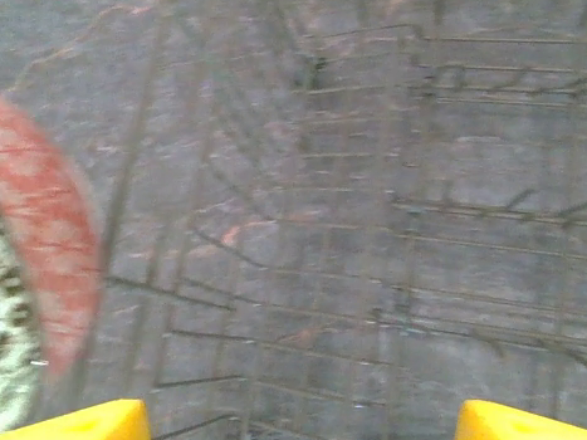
depth from camera for the point at (125, 122)
Round it. Tell me briefly.

It's roughly 51 cm from the lens.

depth from camera for the point at (464, 176)
Round it. Tell me briefly.

It's roughly 41 cm from the lens.

depth from camera for the point at (427, 209)
Round it. Tell me briefly.

It's roughly 41 cm from the lens.

